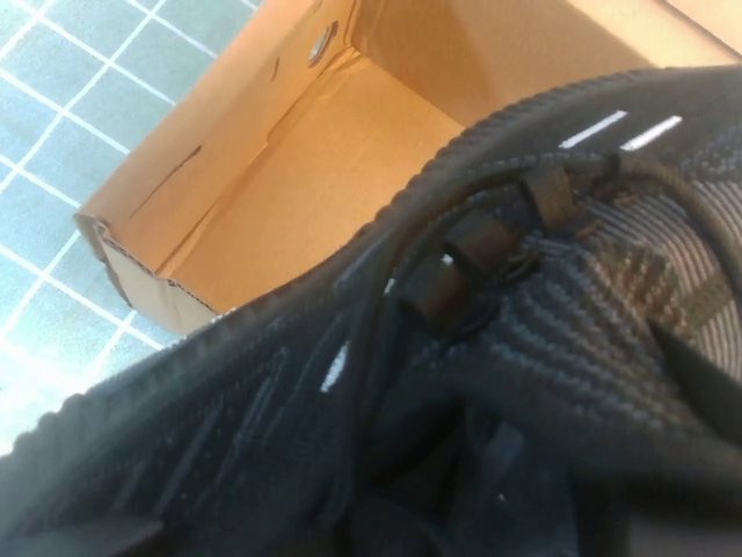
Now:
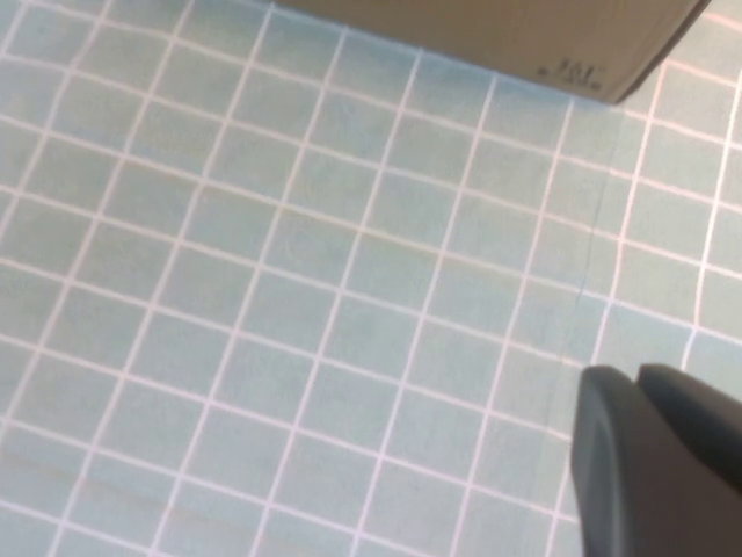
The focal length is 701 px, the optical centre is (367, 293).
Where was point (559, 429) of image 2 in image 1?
out of view
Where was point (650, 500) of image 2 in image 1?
on the gripper
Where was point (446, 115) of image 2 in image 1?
out of view
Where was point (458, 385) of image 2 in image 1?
out of view
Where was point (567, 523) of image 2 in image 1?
out of view
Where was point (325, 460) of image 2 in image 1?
out of view
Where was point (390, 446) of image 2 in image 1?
out of view
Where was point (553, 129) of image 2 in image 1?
out of view
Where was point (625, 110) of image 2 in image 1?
out of view
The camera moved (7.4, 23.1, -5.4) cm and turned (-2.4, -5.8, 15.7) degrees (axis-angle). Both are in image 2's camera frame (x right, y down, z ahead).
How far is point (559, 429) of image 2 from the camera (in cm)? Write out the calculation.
In image 1: out of view, so can't triangulate
Depth by eye ≈ 38.1 cm
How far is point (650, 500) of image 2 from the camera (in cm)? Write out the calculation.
In image 1: it moves with the camera, so can't triangulate
Depth by eye ≈ 7.6 cm
